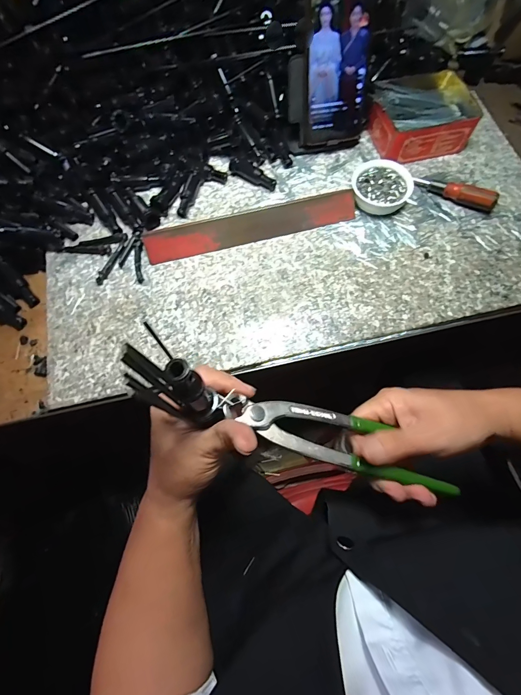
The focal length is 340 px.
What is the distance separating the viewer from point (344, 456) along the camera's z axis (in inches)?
10.02

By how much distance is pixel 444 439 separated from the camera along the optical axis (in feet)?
0.820

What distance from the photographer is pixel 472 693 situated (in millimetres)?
166

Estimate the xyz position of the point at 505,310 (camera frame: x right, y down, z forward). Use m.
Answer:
(0.281, -0.042, 0.390)

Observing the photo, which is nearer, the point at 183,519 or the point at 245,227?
the point at 183,519

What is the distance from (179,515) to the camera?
0.866 ft

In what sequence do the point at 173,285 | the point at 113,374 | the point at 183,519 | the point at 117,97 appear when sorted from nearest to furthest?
1. the point at 183,519
2. the point at 113,374
3. the point at 173,285
4. the point at 117,97

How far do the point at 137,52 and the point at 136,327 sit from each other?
0.381 m

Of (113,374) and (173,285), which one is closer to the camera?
(113,374)

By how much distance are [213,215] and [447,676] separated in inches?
18.17

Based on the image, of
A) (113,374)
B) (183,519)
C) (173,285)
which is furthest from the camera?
(173,285)

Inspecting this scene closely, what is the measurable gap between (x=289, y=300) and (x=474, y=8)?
0.643 metres

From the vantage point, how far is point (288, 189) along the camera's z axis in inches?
18.01

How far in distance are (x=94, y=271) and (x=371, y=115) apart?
42.5 cm

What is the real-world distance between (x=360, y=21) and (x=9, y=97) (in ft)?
1.482

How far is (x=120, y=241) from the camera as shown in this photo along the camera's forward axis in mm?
422

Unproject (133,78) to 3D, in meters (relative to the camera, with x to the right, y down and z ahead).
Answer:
(-0.177, -0.373, 0.473)

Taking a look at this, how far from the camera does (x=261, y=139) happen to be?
471mm

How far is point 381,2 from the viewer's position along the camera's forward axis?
0.548 m

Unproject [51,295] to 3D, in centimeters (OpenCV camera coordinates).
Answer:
(-24.5, -6.2, 40.0)

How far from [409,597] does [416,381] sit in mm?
385

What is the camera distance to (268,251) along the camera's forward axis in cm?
41.9
